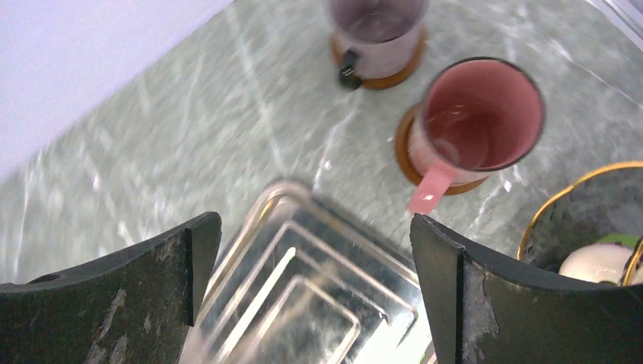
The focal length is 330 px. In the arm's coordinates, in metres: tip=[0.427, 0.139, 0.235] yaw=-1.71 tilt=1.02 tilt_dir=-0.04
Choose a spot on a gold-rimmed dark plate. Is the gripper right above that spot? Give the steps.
Gold-rimmed dark plate: at (594, 210)
Spot straight below the gripper: (356, 224)
Gap right in the picture ≈ 0.242 m
Gap up in the picture ≈ 0.014 m
Picture right, in the arm's axes = (cos(yaw), sin(yaw)) = (cos(-1.71), sin(-1.71)) = (-0.139, -0.990)
Picture up, in the arm's axes = (-sin(yaw), cos(yaw)) = (0.990, -0.139)
Move = gap right × picture right + gap up × picture up = 0.242 × (-0.139, -0.990) + 0.014 × (0.990, -0.139) = (-0.020, -0.242) m
New position = tip + move = (0.427, 0.139) + (-0.020, -0.242) = (0.407, -0.103) m
Distance to move = √((-0.020)² + (-0.242)²) = 0.243 m
Lined up (within 0.02 m)? 0.243 ≥ 0.02, so no
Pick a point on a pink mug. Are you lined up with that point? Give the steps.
Pink mug: at (478, 123)
Spot straight below the gripper: (356, 224)
Gap right in the picture ≈ 0.134 m
Gap up in the picture ≈ 0.107 m
Picture right, in the arm's axes = (cos(yaw), sin(yaw)) = (cos(-1.71), sin(-1.71)) = (-0.139, -0.990)
Picture up, in the arm's axes = (-sin(yaw), cos(yaw)) = (0.990, -0.139)
Move = gap right × picture right + gap up × picture up = 0.134 × (-0.139, -0.990) + 0.107 × (0.990, -0.139) = (0.087, -0.148) m
New position = tip + move = (0.427, 0.139) + (0.087, -0.148) = (0.514, -0.009) m
Distance to move = √(0.087² + (-0.148)²) = 0.172 m
Lined up (within 0.02 m)? 0.172 ≥ 0.02, so no
